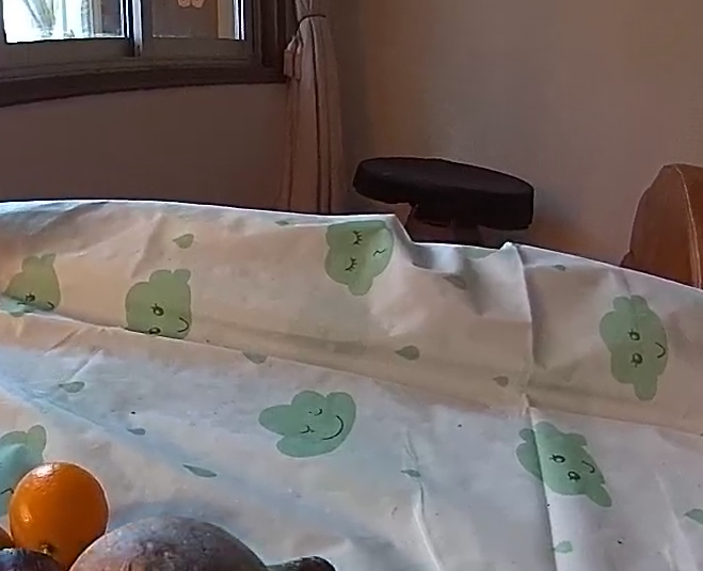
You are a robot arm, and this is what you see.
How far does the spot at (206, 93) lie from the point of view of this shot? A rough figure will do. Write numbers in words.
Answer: six feet
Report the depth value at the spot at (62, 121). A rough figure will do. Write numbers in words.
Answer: five feet
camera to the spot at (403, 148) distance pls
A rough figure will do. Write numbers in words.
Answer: eight feet
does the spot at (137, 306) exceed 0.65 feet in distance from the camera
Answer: yes
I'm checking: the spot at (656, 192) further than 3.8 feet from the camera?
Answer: yes
